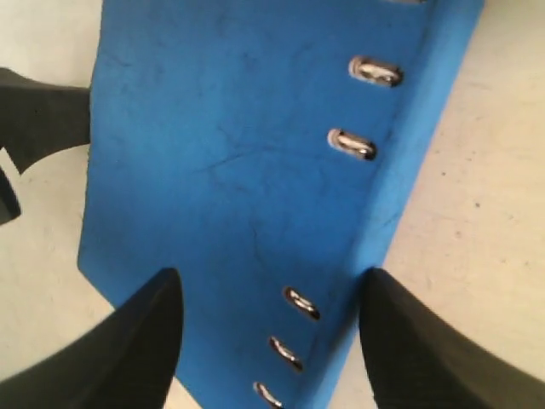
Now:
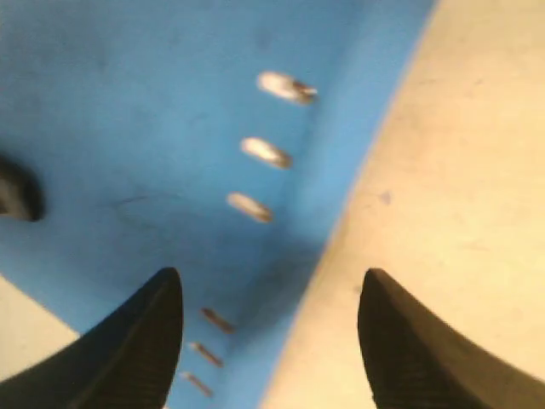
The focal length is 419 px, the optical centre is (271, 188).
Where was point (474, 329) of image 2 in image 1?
hidden
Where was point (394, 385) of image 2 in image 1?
on the gripper
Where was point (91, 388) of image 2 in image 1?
on the gripper
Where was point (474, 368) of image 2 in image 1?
on the gripper
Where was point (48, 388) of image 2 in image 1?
on the gripper
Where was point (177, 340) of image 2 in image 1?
on the gripper
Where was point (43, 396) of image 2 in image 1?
on the gripper
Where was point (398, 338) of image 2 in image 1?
on the gripper
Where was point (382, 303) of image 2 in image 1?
on the gripper
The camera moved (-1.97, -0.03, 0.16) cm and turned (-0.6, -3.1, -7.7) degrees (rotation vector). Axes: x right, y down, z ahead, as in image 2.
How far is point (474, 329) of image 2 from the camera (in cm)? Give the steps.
In image 1: hidden, so can't triangulate
Estimated depth ~ 13.0 cm
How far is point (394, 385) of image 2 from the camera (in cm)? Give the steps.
In image 1: it moves with the camera, so can't triangulate
Estimated depth ~ 8.1 cm
